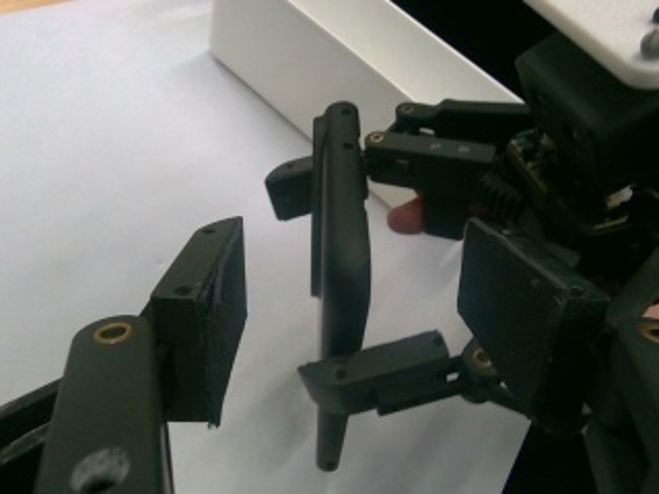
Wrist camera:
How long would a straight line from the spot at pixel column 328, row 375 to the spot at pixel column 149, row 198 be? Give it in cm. It's about 22.8 centimeters.
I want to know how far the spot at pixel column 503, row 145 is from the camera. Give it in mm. 181 millimeters.
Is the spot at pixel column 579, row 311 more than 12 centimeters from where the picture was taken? no
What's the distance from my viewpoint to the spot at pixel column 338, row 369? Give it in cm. Its depth is about 12.1 centimeters.
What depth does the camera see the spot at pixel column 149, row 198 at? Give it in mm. 300 millimeters.
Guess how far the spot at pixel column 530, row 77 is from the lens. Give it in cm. About 14.1 centimeters from the camera.
